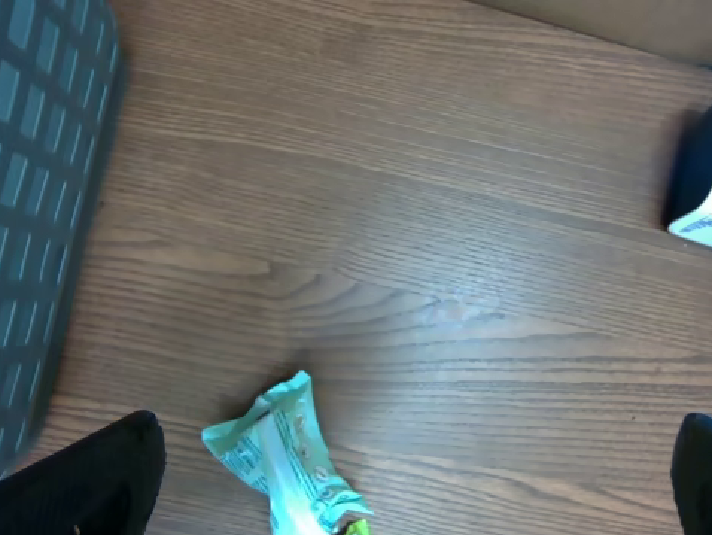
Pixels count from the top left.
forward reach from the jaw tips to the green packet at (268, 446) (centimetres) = 15.9
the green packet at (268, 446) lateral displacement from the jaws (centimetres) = left 9.2
